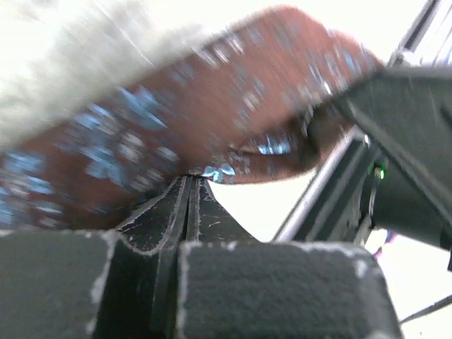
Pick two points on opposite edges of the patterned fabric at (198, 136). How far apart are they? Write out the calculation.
Actual span ≈ 13.0 cm
Edges: (22, 228), (365, 50)
Span in the image = √((365 - 22)² + (228 - 50)²) = 386 px
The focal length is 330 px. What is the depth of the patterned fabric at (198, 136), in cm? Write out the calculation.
Depth = focal length · actual span / span in the image = 330 · 13.0 / 386 = 11.1 cm
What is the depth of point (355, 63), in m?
0.12
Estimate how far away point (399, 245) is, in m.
0.40
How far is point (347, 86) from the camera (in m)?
0.12
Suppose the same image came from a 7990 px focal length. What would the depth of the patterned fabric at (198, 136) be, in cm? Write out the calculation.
Depth = focal length · actual span / span in the image = 7990 · 13.0 / 386 = 269.1 cm
